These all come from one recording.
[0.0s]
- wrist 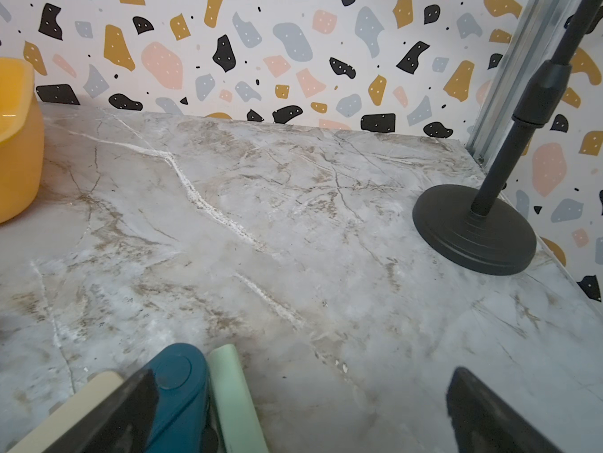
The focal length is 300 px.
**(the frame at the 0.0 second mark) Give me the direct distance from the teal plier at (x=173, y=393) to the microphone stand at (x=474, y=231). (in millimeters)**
269mm

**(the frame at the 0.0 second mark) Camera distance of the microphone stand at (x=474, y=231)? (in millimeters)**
279mm

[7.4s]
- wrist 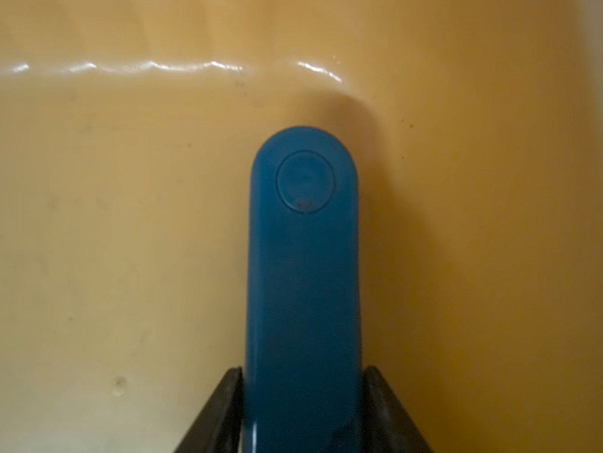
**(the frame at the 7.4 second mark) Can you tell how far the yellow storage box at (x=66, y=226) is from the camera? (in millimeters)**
103mm

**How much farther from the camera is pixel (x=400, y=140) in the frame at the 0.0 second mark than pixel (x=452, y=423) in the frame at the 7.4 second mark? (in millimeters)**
336mm

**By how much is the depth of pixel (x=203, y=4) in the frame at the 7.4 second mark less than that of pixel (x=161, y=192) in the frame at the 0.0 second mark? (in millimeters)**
225mm

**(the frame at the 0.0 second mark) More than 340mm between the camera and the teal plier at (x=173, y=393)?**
no

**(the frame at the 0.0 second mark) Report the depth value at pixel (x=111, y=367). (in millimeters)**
187mm

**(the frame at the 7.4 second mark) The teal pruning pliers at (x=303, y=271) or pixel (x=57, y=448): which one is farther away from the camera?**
pixel (x=57, y=448)

